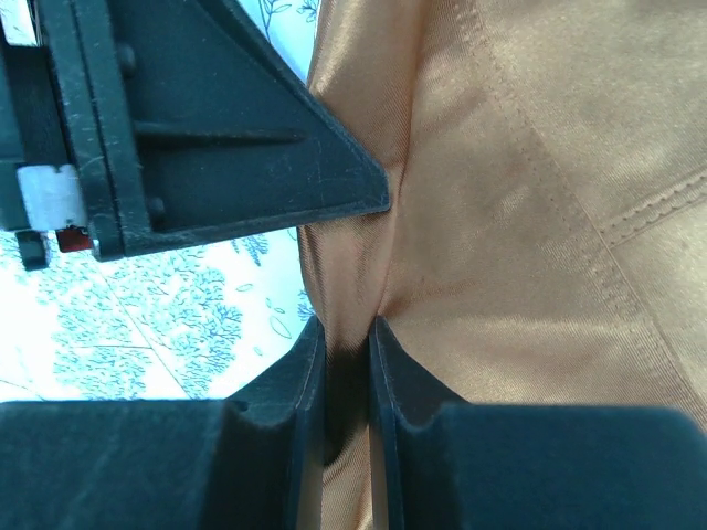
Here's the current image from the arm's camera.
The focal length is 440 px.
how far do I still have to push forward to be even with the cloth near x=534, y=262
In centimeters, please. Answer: 1.0 cm
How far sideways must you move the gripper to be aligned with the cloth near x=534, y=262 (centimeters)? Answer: 5.9 cm right
